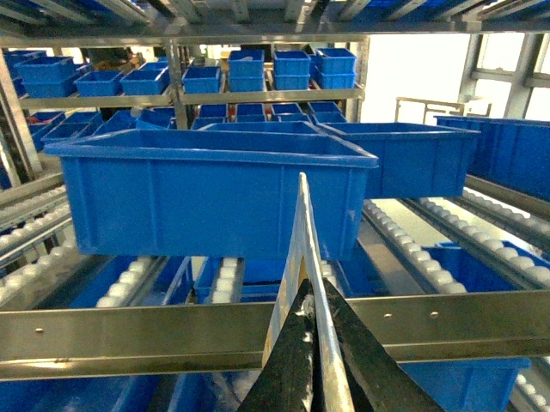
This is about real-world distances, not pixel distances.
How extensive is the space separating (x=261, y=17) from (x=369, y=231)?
0.71m

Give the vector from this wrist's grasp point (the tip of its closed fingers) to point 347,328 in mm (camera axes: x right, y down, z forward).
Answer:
(5, 3, -25)

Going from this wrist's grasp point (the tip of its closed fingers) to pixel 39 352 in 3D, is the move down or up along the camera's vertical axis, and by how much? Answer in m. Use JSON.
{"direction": "down", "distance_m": 0.141}

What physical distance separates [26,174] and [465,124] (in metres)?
1.37

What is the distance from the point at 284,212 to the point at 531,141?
0.68 metres

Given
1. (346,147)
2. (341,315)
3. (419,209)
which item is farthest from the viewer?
(419,209)

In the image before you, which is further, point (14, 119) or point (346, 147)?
point (14, 119)

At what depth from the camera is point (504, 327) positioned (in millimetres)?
436

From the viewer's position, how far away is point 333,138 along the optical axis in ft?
2.47

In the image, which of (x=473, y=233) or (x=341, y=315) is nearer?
(x=341, y=315)

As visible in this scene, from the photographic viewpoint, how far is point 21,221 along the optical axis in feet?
2.99

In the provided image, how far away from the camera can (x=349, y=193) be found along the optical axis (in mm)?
529

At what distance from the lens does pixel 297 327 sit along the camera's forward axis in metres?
0.07

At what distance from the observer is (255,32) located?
1049 millimetres

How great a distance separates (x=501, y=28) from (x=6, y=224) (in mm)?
1515

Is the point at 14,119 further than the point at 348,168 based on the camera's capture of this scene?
Yes

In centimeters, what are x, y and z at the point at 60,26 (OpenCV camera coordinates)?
(-67.6, -56.6, 103.6)

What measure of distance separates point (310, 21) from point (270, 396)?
1146 millimetres

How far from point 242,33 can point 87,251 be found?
2.783ft

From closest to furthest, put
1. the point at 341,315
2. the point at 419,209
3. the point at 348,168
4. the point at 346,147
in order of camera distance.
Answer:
1. the point at 341,315
2. the point at 348,168
3. the point at 346,147
4. the point at 419,209

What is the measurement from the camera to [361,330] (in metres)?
0.07

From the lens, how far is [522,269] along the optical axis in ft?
1.78

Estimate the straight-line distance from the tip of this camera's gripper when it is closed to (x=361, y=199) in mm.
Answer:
455

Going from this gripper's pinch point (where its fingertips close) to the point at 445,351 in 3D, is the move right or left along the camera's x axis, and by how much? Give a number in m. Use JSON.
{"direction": "right", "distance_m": 0.191}

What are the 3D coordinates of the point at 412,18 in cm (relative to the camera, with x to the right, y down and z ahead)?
(38.1, -58.2, 102.5)

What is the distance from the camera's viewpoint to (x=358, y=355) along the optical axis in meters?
0.07

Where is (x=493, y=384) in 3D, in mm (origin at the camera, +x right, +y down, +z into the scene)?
(424, 348, 698)
